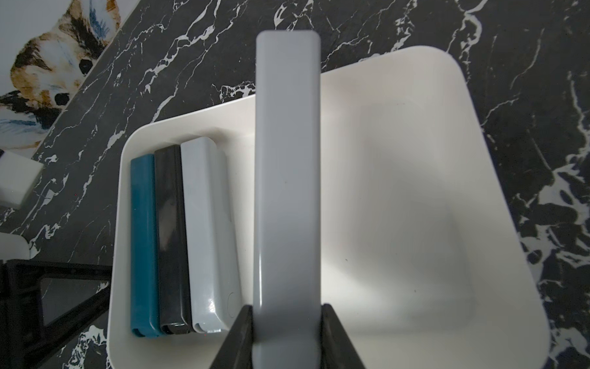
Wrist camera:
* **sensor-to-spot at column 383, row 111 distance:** 191 millimeters.
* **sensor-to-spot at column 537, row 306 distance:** 111 millimeters.
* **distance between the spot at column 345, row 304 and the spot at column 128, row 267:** 176 millimeters.
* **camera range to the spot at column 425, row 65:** 163 millimeters.
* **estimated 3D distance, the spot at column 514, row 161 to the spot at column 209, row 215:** 231 millimeters.
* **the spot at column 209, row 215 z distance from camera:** 175 millimeters.
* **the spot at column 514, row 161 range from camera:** 162 millimeters.
